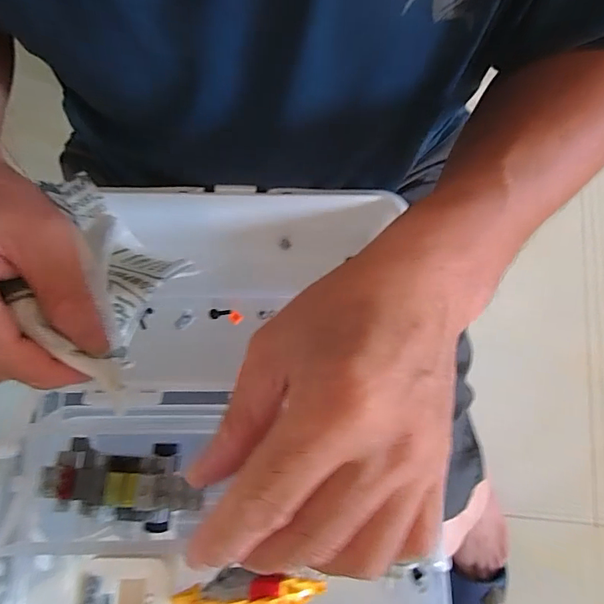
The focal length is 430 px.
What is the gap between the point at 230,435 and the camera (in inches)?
7.08

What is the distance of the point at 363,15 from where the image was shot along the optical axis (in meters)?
0.20

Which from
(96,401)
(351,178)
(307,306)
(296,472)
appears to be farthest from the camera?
(351,178)

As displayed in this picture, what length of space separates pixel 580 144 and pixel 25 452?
1.121ft

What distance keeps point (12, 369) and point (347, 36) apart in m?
0.22

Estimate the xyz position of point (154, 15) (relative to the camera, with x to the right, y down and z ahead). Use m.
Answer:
(-0.067, -0.129, 0.197)

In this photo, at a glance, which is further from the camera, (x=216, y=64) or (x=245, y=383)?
(x=216, y=64)

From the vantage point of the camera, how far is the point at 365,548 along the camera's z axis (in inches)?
6.39

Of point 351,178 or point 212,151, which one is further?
point 351,178

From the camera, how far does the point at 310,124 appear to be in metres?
0.26

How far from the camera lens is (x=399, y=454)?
147 mm

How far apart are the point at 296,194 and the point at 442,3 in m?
0.16

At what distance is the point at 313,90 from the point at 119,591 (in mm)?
273

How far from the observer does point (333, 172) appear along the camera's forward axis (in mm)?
319

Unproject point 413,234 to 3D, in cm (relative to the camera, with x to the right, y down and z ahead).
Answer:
(5.1, -3.0, 20.0)

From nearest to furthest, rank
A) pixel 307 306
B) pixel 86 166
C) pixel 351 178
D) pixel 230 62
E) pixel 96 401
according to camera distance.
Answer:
1. pixel 307 306
2. pixel 230 62
3. pixel 96 401
4. pixel 351 178
5. pixel 86 166

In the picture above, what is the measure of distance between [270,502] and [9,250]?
17.4 cm

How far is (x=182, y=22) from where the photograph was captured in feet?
0.65

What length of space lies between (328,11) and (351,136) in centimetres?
9.5

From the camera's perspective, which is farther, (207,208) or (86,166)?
(86,166)

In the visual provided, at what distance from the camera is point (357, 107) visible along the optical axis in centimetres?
25.6

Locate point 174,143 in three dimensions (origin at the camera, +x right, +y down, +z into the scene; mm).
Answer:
(-88, -109, 299)

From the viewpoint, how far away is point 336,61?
8.57 inches
